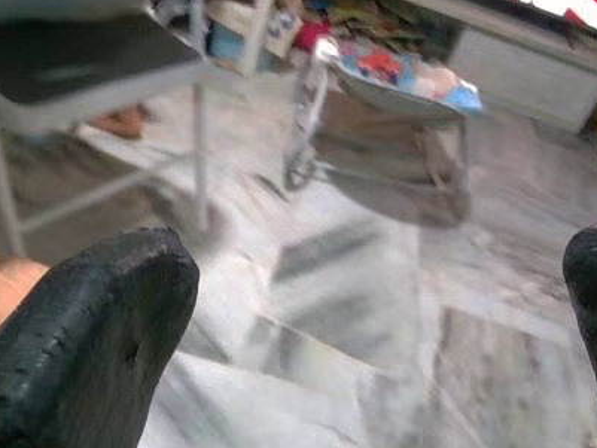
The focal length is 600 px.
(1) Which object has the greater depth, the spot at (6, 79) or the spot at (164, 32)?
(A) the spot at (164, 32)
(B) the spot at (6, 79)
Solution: (A) the spot at (164, 32)
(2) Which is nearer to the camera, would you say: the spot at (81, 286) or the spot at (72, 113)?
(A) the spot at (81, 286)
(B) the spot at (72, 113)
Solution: (A) the spot at (81, 286)
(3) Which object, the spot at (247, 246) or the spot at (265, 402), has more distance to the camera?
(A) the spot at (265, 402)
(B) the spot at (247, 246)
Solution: (B) the spot at (247, 246)
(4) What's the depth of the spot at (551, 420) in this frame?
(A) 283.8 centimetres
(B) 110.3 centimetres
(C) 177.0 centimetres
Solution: (B) 110.3 centimetres
